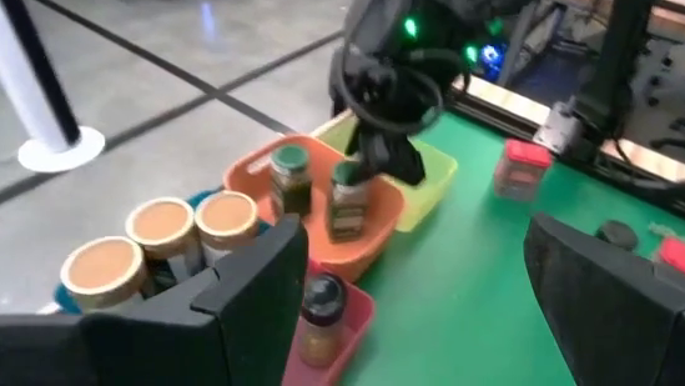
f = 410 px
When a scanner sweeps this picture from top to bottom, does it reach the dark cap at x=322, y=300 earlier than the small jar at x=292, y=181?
No.
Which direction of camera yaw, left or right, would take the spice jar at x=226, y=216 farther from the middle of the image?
Right.
